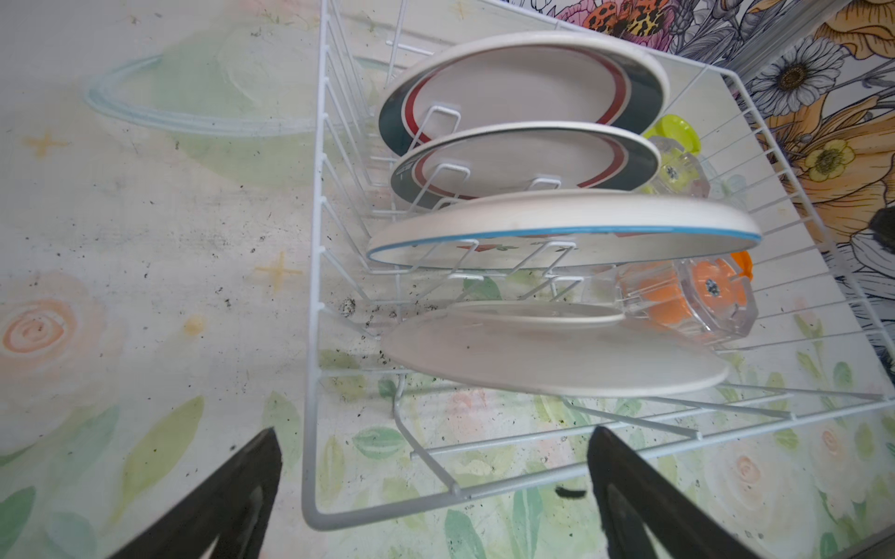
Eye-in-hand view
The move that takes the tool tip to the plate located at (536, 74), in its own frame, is seven centimetres to the right, ten centimetres up and seventeen centimetres forward.
